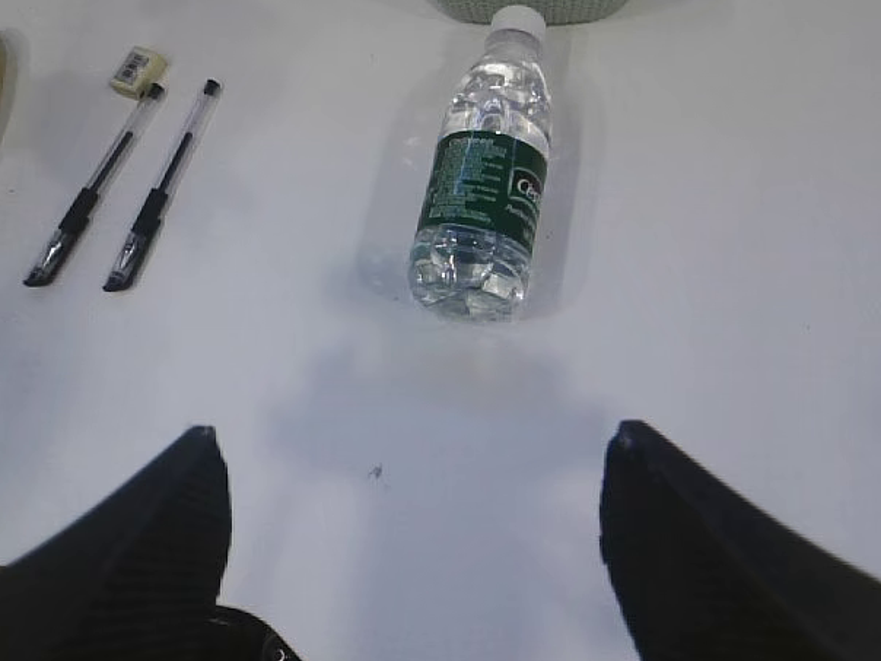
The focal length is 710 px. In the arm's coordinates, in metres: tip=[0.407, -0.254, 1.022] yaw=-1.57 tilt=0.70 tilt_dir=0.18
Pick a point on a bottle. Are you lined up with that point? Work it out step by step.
Bottle: at (484, 193)
Spot straight below the gripper: (475, 473)
Error right in the image: about 0.011 m
Error up in the image: about 0.131 m
Image right, in the arm's axes = (cos(yaw), sin(yaw)) = (cos(-1.57), sin(-1.57)) = (0.001, -1.000)
Image up, in the arm's axes = (-sin(yaw), cos(yaw)) = (1.000, 0.001)
Move = error right * image right + error up * image up = 0.011 * (0.001, -1.000) + 0.131 * (1.000, 0.001) = (0.131, -0.011) m
New position = tip + move = (0.407, -0.254) + (0.131, -0.011) = (0.538, -0.265) m
Distance to move = sqrt(0.131^2 + (-0.011)^2) = 0.131 m
Lined up (within 0.02 m)? 0.131 >= 0.02, so no
